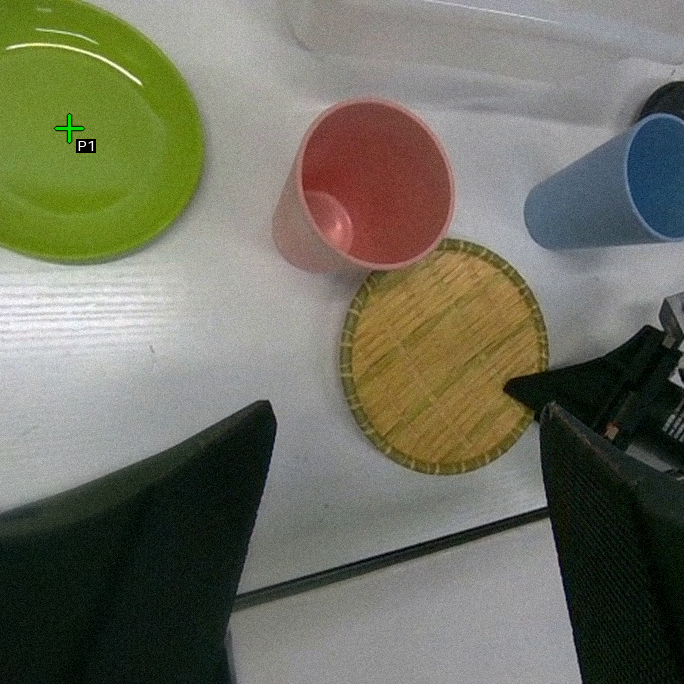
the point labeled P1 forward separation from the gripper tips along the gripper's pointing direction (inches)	9
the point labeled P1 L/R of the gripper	left
